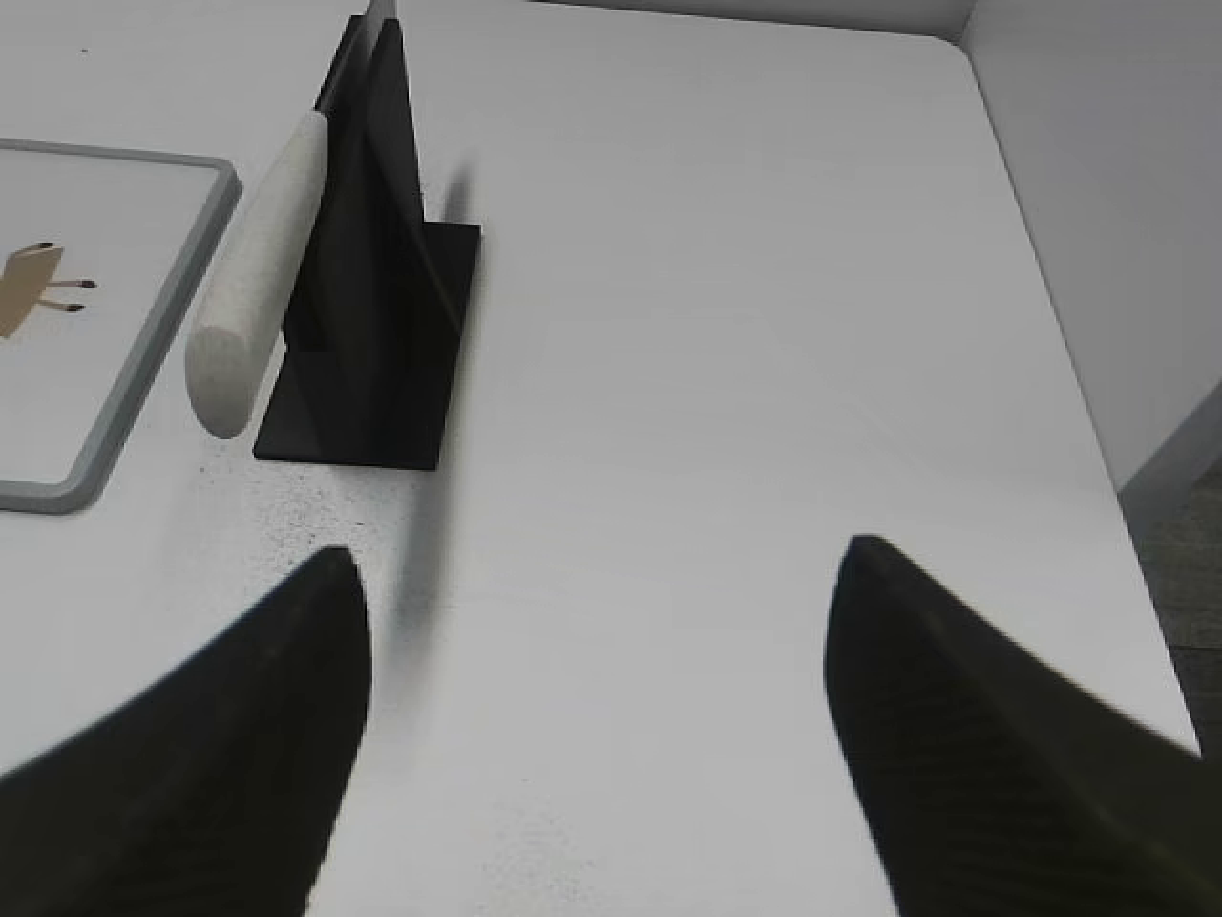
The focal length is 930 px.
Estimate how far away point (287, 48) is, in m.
0.572
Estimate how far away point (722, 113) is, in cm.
56.5
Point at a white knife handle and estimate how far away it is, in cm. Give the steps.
Pixel: (249, 295)
Edges: (220, 258), (292, 283)
Apparent size = sqrt((292 - 220)^2 + (283 - 258)^2) = 76 px
Real size ≈ 2.2 cm
Depth = focal length * real size / apparent size = 930 * 2.2 / 76 = 26.9 cm
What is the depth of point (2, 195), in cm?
47.6
